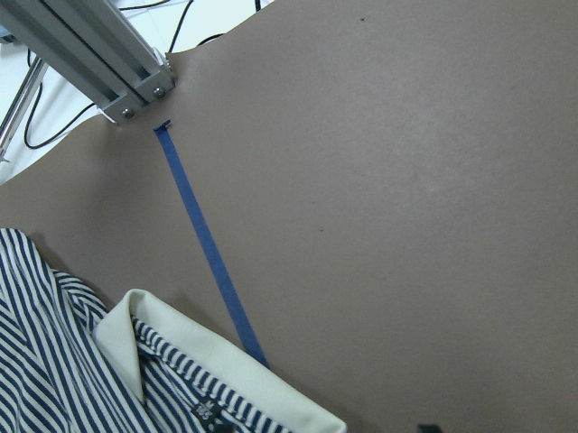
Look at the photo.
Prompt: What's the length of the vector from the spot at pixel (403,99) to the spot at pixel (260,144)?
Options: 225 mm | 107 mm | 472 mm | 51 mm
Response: 107 mm

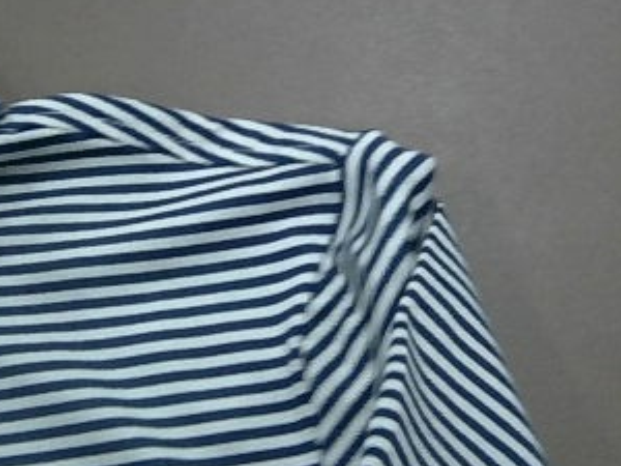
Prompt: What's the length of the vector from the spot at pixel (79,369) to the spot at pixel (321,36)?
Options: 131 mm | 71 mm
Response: 131 mm

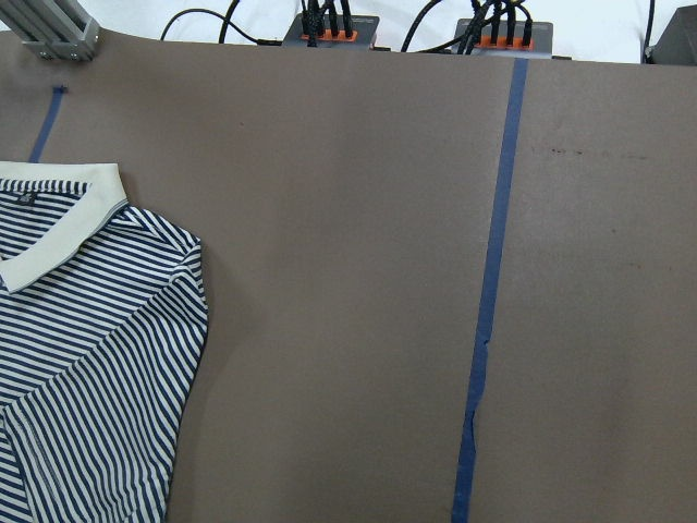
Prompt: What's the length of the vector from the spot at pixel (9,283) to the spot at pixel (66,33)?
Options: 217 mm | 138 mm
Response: 217 mm

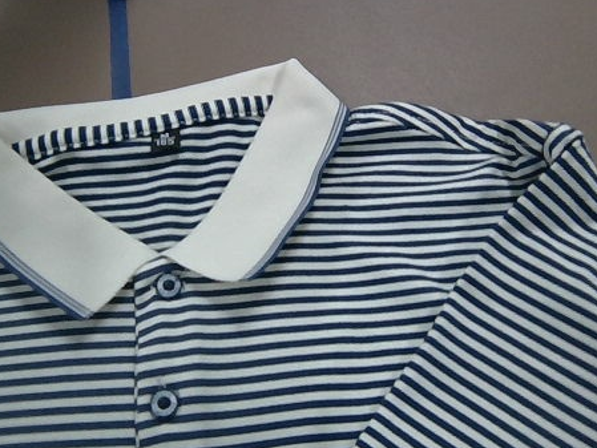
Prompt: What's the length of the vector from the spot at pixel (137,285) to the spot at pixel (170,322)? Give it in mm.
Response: 22 mm

